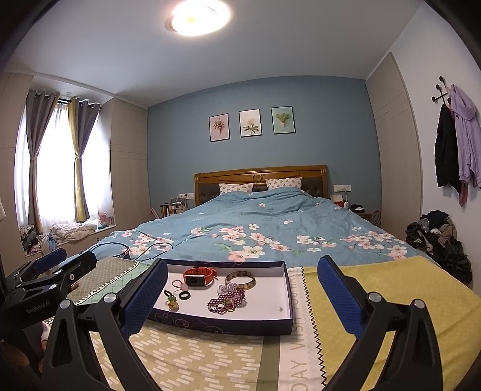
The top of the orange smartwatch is 0.03 metres above the bed.
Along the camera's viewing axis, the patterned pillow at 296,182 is 2.13 metres out.
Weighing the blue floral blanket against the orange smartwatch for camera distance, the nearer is the orange smartwatch.
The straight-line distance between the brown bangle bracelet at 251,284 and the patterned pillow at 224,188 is 2.08 metres.
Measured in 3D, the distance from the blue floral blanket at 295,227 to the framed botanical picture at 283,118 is 1.79 metres.
